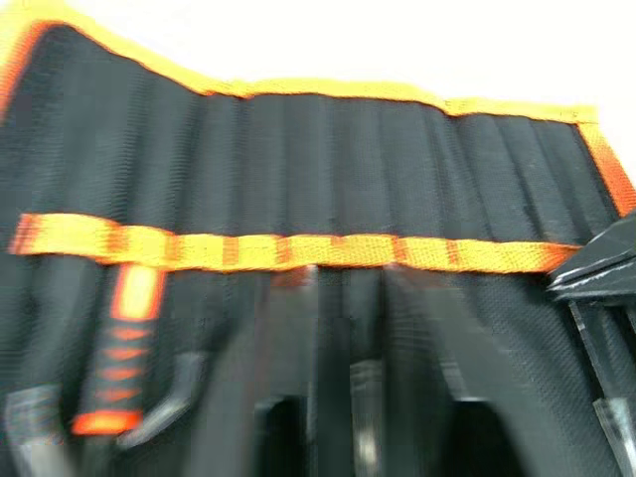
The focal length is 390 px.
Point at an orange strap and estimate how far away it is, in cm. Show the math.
Location: (297, 250)
Opposite edges: (18, 236), (554, 268)
Span in the image = √((554 - 18)² + (268 - 236)²) = 537 px
Real span ≈ 14.2 cm
Distance = focal length · real span / span in the image = 390 · 14.2 / 537 = 10.3 cm
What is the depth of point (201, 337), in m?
0.093
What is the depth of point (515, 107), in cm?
15.3
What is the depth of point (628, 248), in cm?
10.4
